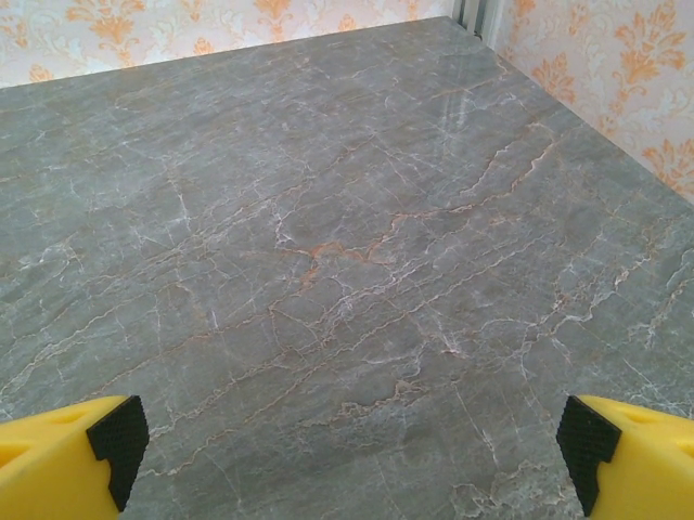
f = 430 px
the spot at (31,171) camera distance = 10.6 inches
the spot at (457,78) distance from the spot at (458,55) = 1.6 inches
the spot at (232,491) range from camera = 5.7 inches
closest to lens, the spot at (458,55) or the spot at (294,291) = the spot at (294,291)
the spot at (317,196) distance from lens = 9.7 inches
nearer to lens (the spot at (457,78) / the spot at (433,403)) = the spot at (433,403)
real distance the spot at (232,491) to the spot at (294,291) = 3.4 inches
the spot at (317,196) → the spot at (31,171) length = 7.4 inches
